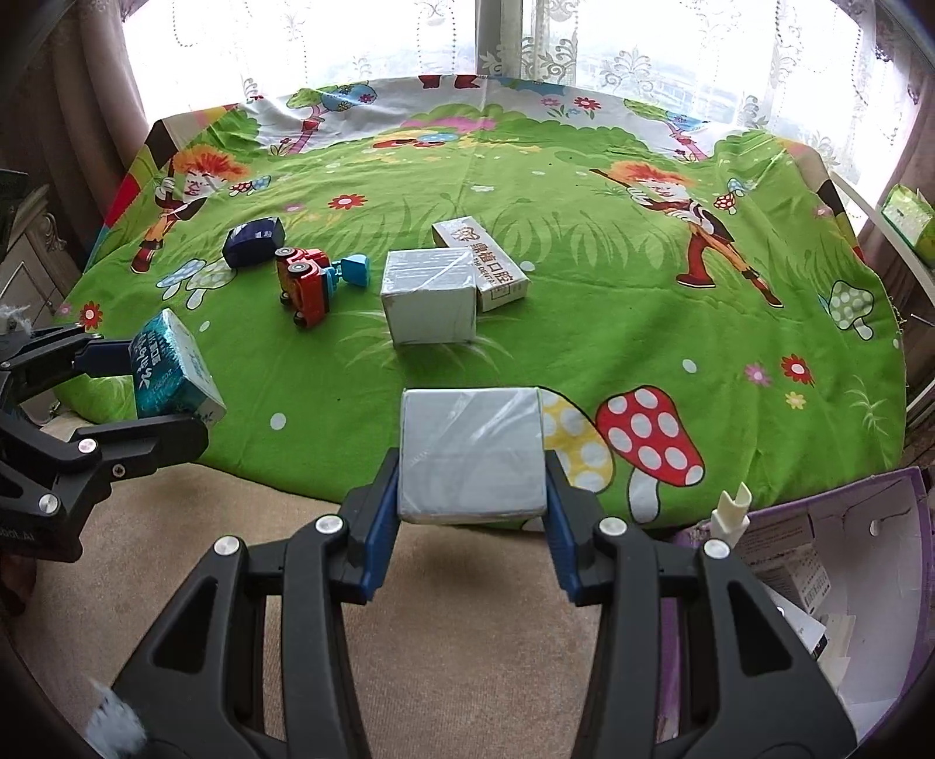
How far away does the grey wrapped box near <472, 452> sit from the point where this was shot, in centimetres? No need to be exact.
around 10 centimetres
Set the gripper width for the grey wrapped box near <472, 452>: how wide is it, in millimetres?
around 42 millimetres
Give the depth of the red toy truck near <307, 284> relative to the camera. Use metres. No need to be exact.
around 0.18 metres
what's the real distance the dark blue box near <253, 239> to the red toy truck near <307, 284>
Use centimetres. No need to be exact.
around 10 centimetres
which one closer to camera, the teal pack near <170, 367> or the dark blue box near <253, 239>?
the teal pack
